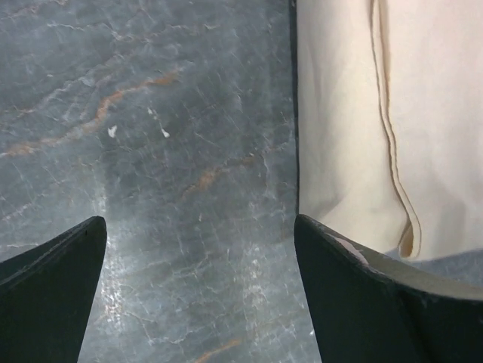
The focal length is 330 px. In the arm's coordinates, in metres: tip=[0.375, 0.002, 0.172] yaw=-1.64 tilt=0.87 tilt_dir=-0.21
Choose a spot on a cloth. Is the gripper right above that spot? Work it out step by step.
Cloth: at (407, 63)
Spot straight below the gripper: (172, 199)
Error right in the image ≈ 0.191 m
Error up in the image ≈ 0.114 m
Image right, in the arm's axes = (cos(yaw), sin(yaw)) = (cos(-1.64), sin(-1.64)) = (-0.069, -0.998)
Image up, in the arm's axes = (-sin(yaw), cos(yaw)) = (0.998, -0.069)
Move = error right · image right + error up · image up = 0.191 · (-0.069, -0.998) + 0.114 · (0.998, -0.069) = (0.101, -0.198) m
New position = tip + move = (0.375, 0.002) + (0.101, -0.198) = (0.476, -0.196) m
Distance to move = √(0.101² + (-0.198)²) = 0.222 m
Lined up (within 0.02 m)? 0.222 ≥ 0.02, so no
